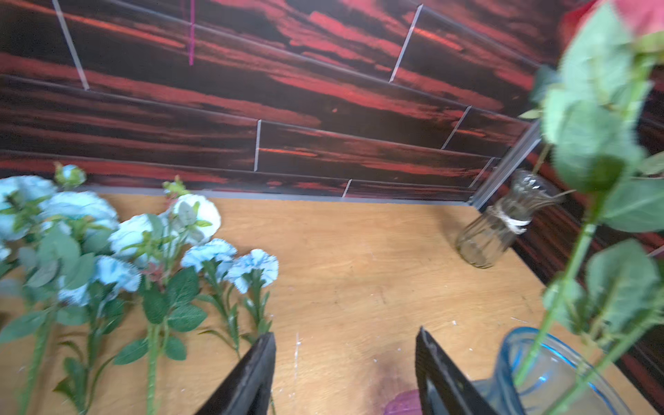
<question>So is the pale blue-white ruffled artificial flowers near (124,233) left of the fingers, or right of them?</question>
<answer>Left for the pale blue-white ruffled artificial flowers near (124,233).</answer>
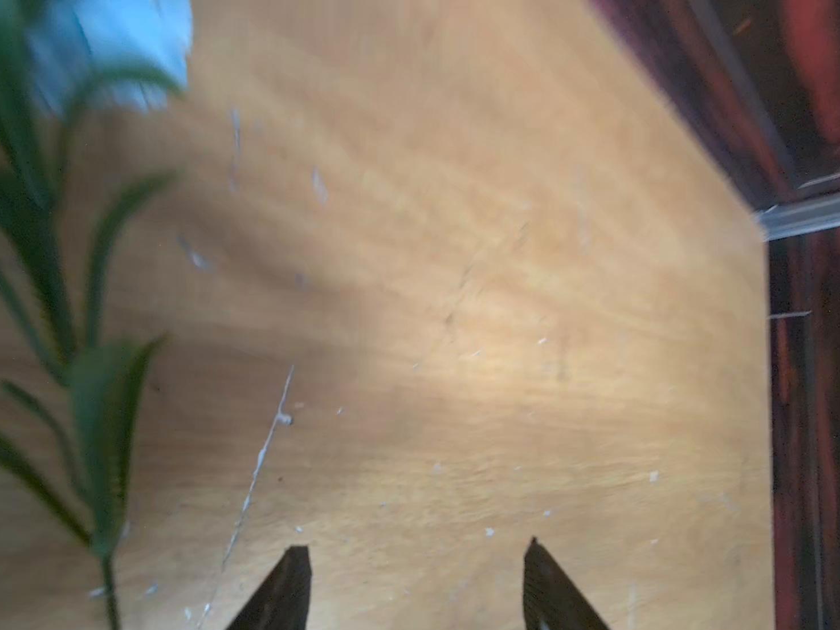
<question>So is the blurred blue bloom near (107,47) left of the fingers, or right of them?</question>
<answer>Left for the blurred blue bloom near (107,47).</answer>
